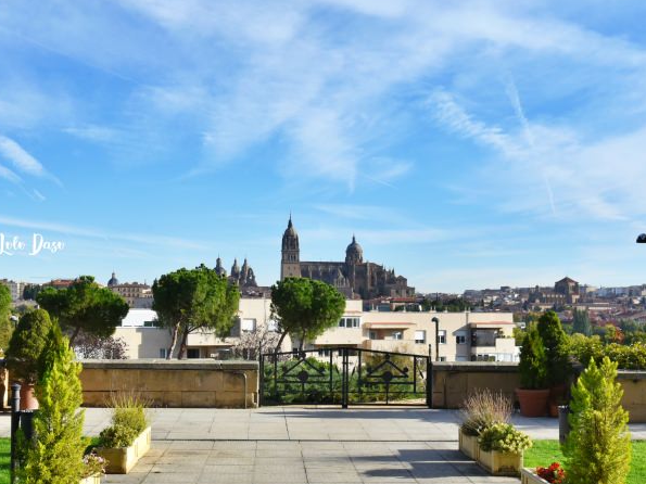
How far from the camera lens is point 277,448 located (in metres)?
10.9

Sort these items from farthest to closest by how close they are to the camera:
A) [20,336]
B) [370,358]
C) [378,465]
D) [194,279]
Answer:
[194,279]
[370,358]
[20,336]
[378,465]

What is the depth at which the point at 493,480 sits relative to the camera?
9.09 metres

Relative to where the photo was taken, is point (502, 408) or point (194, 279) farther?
point (194, 279)

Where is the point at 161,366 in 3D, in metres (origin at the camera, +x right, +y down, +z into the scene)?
(-3.28, 2.52, 14.90)

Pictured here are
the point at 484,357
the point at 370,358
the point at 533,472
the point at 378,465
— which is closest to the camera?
the point at 533,472

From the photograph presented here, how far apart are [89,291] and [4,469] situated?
31393 millimetres

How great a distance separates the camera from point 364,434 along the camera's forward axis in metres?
12.3

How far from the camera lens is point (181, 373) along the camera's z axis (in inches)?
592

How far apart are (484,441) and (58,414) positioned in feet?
18.1

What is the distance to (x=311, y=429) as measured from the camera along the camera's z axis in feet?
41.8

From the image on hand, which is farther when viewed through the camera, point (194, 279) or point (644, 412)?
point (194, 279)

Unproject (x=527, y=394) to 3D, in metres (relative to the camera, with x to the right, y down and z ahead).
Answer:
(3.88, 2.92, 14.37)

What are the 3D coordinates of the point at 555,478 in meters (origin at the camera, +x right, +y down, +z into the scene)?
(2.38, 2.43, 7.74)

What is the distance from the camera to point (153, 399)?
48.9 ft

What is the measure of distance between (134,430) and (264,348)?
4935cm

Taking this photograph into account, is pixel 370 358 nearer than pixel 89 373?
No

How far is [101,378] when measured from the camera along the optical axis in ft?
48.7

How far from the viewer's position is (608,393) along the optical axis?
694cm

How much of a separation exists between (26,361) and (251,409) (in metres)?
4.42

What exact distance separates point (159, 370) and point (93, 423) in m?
2.23

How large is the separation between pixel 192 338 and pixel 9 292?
17497mm

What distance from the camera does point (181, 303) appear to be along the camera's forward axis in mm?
44291
